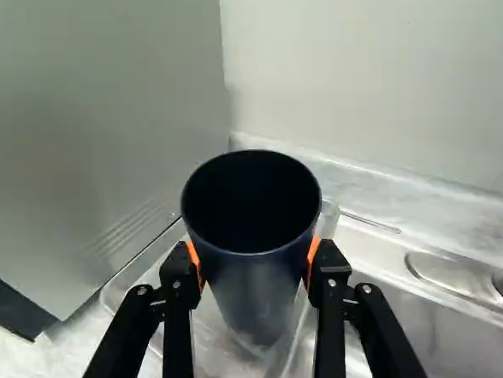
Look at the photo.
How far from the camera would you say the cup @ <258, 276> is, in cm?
10 centimeters
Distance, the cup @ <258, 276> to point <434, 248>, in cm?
38 centimeters
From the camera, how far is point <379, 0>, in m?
0.26 meters
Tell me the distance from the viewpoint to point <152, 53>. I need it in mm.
221 millimeters
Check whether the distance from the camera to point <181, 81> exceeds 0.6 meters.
No
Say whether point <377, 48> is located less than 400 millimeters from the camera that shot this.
Yes
